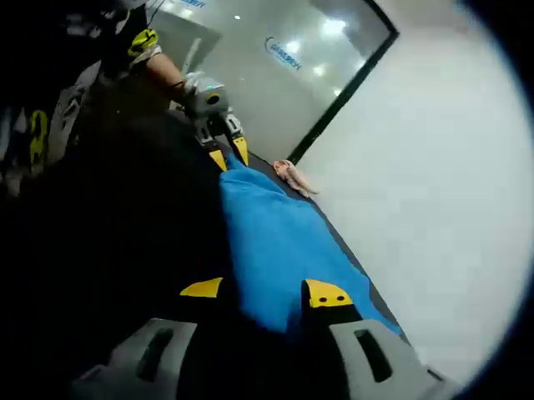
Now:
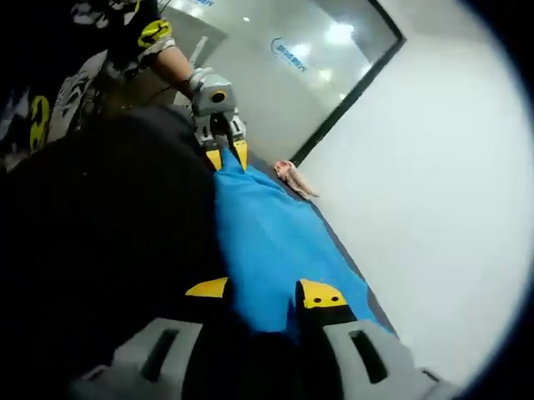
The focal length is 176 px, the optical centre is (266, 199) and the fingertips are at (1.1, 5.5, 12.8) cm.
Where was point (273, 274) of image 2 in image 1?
[278, 274]
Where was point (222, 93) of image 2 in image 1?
[216, 95]
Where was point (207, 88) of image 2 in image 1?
[201, 92]
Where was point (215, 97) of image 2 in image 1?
[210, 99]
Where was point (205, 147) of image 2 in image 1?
[207, 148]
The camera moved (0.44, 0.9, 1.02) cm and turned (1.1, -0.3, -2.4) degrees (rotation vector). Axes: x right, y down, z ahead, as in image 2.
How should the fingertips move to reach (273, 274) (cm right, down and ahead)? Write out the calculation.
Match in image 1: (278, 274)
Lens distortion: small
Corrected for the turn = (278, 274) rotated by (-1.1, 0.3, 2.4) degrees = (276, 279)
Parallax in y = 279 - 274 = 5 px, too small to triangulate
Estimated depth ~ 11.9 cm
Right of the camera ~ 0.5 cm
Down from the camera ~ 5.4 cm
From the fingertips = (right, down, depth) - fingertips = (0.5, 5.4, 11.9) - (1.1, 5.5, 12.8) = (-0.6, -0.1, -0.9) cm
Between the fingers? yes
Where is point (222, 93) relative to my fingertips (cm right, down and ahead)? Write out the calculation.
Match in image 1: (216, 95)
Lens distortion: too large to triangulate
Estimated depth ~ 24.1 cm
Right of the camera ~ -7.1 cm
Down from the camera ~ -17.2 cm
From the fingertips = (right, down, depth) - fingertips = (-7.1, -17.2, 24.1) - (1.1, 5.5, 12.8) = (-8.2, -22.7, 11.3) cm
Between the fingers? no
